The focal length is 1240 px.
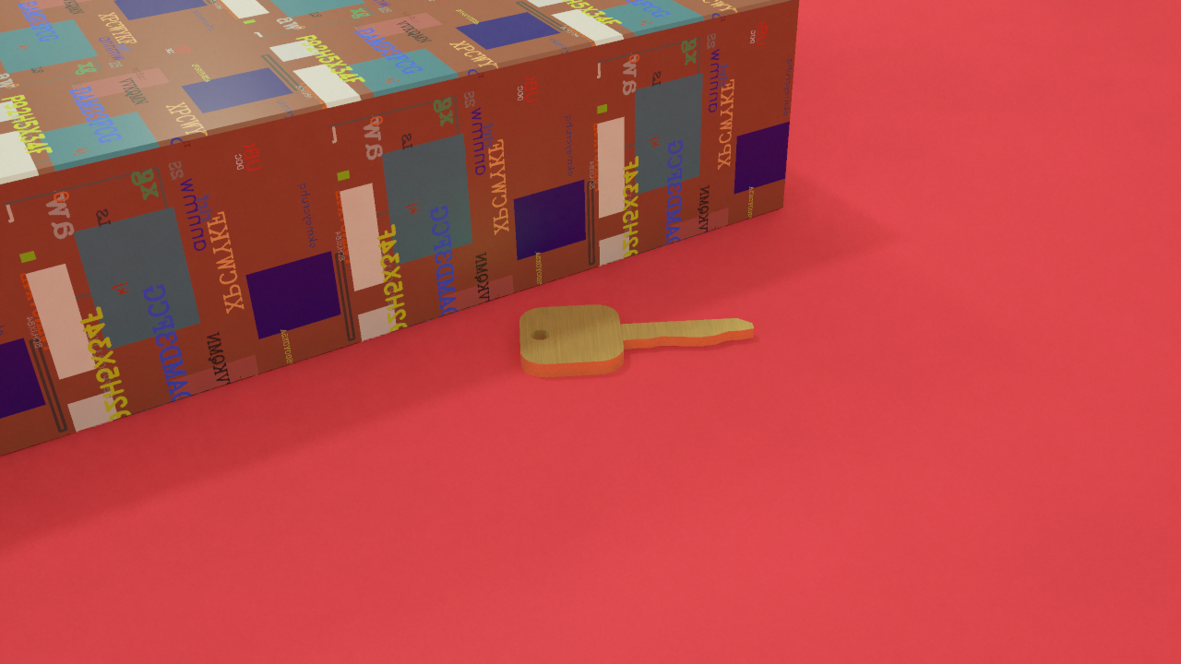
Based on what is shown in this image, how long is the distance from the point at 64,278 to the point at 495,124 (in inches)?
3.63

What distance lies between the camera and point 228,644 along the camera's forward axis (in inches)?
8.03

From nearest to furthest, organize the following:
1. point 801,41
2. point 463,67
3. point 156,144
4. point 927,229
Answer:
point 156,144, point 463,67, point 927,229, point 801,41

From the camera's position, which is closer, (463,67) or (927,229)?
(463,67)

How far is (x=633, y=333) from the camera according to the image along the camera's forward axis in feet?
0.893

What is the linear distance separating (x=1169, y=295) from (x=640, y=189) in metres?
0.125

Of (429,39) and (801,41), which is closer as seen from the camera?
(429,39)

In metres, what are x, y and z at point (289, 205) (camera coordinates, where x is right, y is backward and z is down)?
(-0.061, -0.250, -0.026)

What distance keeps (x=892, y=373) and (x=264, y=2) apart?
0.556 ft

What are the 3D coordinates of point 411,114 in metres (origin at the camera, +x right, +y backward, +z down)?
(-0.037, -0.254, -0.045)

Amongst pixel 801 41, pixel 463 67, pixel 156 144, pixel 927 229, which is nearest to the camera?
pixel 156 144

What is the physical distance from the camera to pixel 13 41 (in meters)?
0.275

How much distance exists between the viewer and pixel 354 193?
257 millimetres

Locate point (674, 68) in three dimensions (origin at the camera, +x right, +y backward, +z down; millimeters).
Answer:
(19, -283, -60)

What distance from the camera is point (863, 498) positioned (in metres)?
0.231

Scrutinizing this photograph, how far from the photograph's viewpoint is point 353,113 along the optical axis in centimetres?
24.8

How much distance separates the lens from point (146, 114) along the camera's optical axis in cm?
24.1

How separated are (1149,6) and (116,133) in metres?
0.368

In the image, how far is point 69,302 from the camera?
236mm

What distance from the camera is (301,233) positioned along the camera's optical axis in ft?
0.836

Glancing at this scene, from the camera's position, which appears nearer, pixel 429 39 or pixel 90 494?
pixel 90 494

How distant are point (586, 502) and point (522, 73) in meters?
0.094

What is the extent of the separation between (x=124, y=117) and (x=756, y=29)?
0.142 m
